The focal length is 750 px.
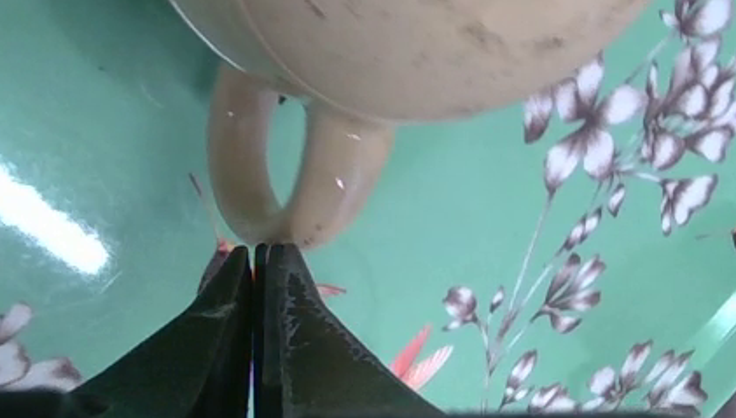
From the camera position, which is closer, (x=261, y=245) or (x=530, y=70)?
(x=530, y=70)

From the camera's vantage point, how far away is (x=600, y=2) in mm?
111

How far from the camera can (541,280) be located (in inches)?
12.00

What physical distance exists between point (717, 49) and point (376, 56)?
0.224 metres

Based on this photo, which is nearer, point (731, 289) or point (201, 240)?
point (201, 240)

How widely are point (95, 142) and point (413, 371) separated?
16.1 centimetres

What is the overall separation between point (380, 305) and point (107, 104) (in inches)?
4.94

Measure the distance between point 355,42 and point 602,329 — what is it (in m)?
0.277

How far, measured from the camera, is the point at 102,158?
0.604 ft

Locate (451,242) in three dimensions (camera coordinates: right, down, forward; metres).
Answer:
(0.028, 0.011, 0.266)

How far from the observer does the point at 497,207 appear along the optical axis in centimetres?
26.8

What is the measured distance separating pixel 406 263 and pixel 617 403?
190mm

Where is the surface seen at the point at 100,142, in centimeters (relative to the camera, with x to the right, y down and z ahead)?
(-6.7, -1.6, 18.2)

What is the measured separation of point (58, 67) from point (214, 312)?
90 mm

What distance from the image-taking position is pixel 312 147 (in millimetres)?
135

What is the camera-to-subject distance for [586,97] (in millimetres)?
261

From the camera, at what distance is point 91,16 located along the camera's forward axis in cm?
16.4

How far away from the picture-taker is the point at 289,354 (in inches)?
3.64

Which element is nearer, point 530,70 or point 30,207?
point 530,70

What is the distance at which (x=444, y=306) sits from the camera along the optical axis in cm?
28.3

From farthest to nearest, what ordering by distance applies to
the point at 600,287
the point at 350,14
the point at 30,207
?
the point at 600,287 → the point at 30,207 → the point at 350,14

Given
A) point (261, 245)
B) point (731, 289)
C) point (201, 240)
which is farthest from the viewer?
point (731, 289)

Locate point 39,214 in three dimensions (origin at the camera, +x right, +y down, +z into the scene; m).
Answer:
(-0.083, 0.001, 0.184)
